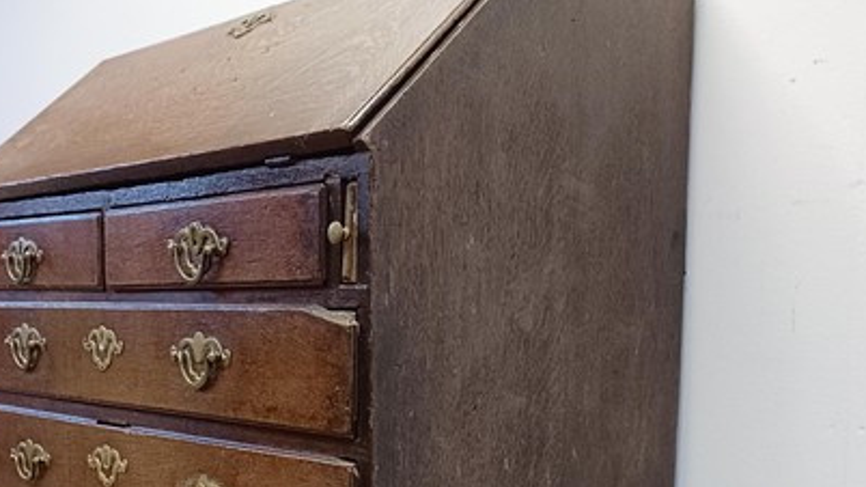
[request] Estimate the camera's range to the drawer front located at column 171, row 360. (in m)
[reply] 2.43
